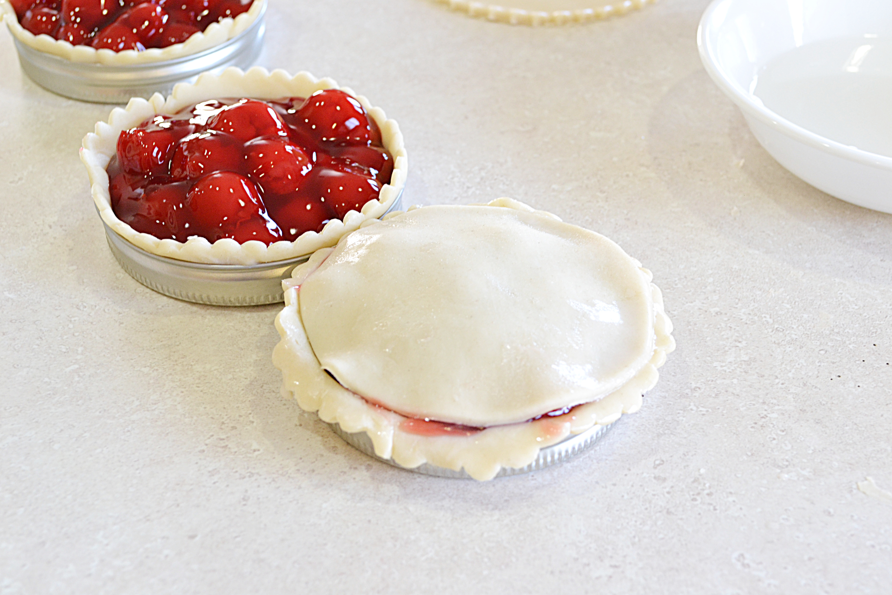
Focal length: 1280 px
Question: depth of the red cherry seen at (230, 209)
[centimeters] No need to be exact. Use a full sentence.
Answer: From the viewpoint of this photo, the red cherry seen at (230, 209) is 37 centimetres away.

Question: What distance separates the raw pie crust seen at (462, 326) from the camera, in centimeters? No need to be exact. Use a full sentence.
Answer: The z-distance from the camera to the raw pie crust seen at (462, 326) is 34 centimetres.

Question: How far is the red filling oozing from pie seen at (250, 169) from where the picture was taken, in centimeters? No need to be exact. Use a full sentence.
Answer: The range from the camera to the red filling oozing from pie seen at (250, 169) is 38 centimetres.

